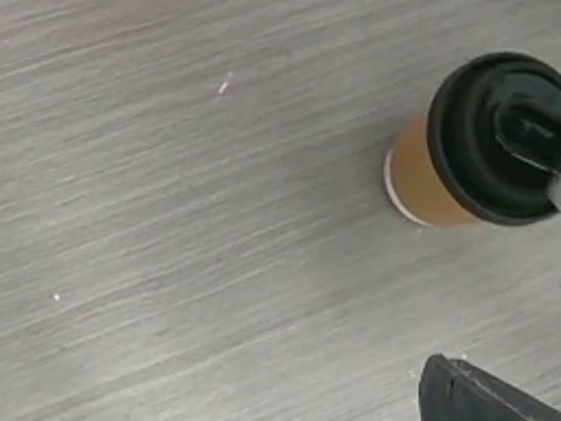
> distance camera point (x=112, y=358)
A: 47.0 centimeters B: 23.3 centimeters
A
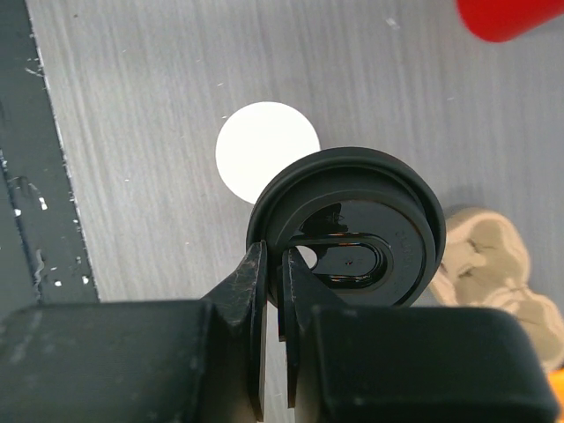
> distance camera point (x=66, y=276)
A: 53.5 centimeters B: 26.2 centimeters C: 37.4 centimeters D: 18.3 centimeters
C
